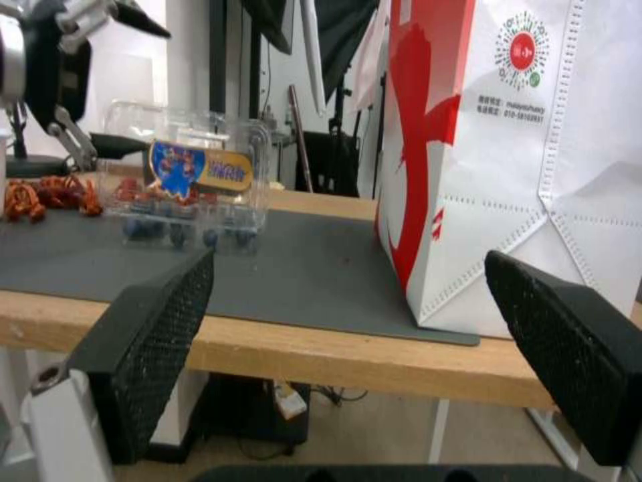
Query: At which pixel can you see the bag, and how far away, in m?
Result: 509,168, 0.262 m
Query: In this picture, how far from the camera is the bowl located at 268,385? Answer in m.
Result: I can't spot any bowl.
